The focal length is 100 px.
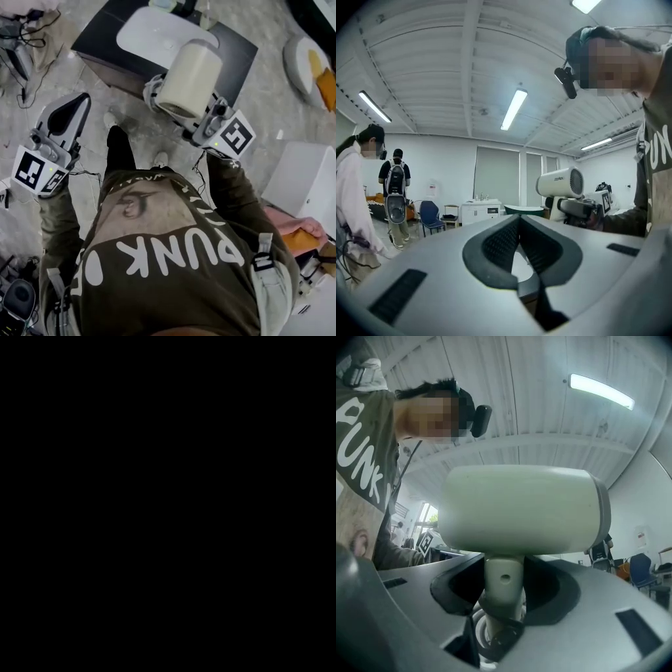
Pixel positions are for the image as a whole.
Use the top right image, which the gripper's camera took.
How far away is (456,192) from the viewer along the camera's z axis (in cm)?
295.3

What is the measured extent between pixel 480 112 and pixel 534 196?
3279 mm

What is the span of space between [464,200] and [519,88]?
316.9 cm

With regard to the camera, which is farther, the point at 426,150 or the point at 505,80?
the point at 426,150

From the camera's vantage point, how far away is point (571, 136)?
2.845 metres

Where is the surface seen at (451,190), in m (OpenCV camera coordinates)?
(-1.634, 0.698, 2.929)

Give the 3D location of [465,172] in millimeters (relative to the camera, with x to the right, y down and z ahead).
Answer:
(-1244, 137, 3154)

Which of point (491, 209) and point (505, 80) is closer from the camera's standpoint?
point (505, 80)

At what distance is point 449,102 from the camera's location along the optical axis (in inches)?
70.96

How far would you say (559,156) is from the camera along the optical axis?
408.1cm

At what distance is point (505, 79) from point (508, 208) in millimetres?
2997

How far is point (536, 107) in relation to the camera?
193.1cm

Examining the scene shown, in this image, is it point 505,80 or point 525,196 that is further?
point 525,196

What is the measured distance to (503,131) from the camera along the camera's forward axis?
10.114 ft

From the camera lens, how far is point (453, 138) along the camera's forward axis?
10.520 feet

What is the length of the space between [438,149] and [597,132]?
5.164m

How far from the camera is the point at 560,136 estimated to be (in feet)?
9.675
